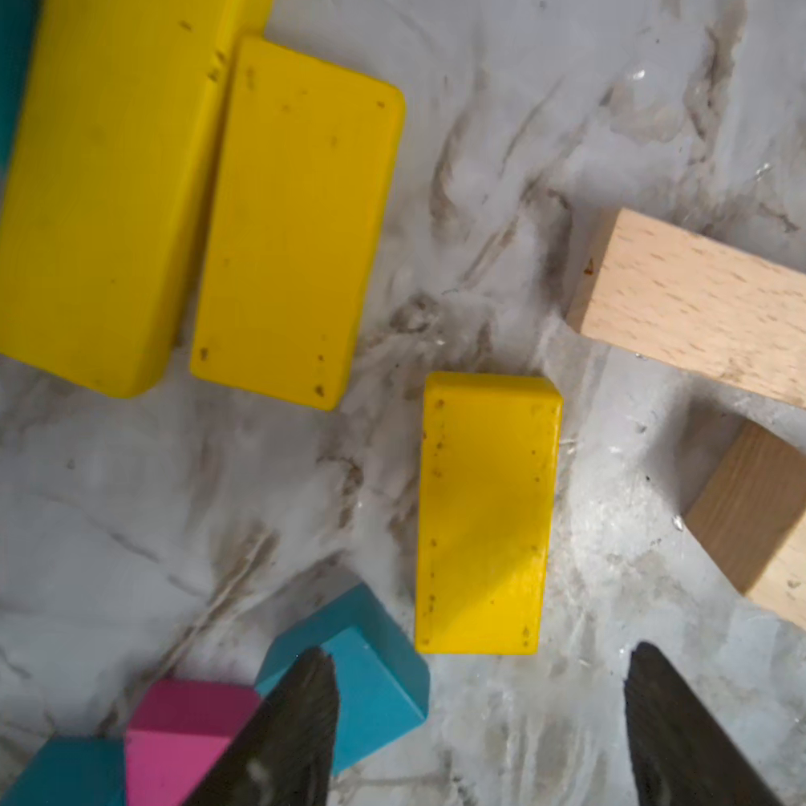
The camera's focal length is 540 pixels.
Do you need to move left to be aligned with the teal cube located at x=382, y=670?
Yes.

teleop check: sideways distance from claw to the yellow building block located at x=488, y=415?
Right: 0.1 cm.

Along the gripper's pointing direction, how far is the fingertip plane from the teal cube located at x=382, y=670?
1.7 cm.

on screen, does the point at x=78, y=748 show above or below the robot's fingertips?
Below.

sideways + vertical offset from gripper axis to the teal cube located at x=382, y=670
Left: 2.3 cm, down: 2.4 cm.

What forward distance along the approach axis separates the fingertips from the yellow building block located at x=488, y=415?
3.2 cm.

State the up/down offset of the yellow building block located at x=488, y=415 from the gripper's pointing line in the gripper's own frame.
Up: 3.0 cm.

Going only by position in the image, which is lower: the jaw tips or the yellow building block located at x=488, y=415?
The jaw tips.

